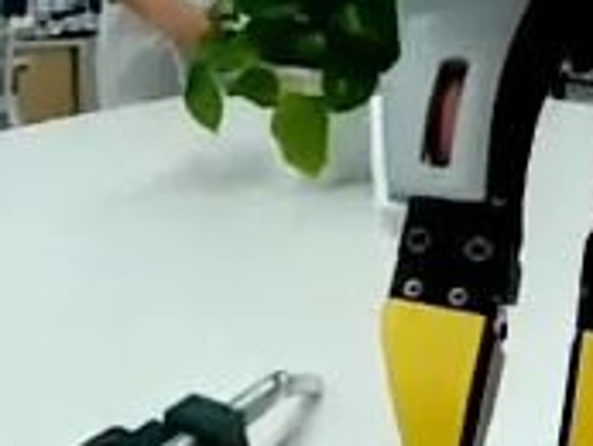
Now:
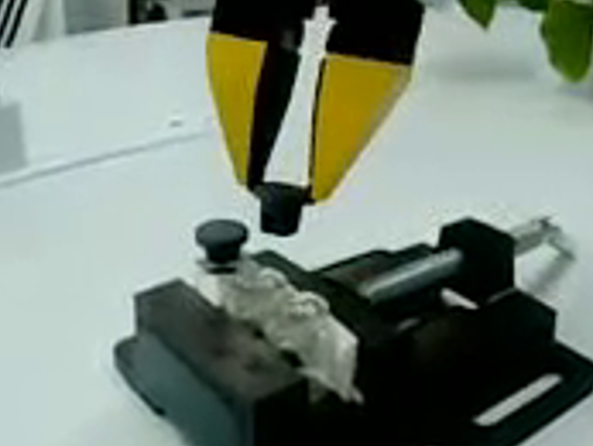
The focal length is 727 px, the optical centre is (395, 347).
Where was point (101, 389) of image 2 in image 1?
out of view
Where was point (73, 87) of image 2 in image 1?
out of view
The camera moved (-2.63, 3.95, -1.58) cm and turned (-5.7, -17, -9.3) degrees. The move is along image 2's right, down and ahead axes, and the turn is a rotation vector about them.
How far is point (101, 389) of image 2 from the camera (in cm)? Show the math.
In image 1: out of view, so can't triangulate
Depth ≈ 26.6 cm
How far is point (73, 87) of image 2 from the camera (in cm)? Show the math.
In image 1: out of view, so can't triangulate
Depth ≈ 67.9 cm
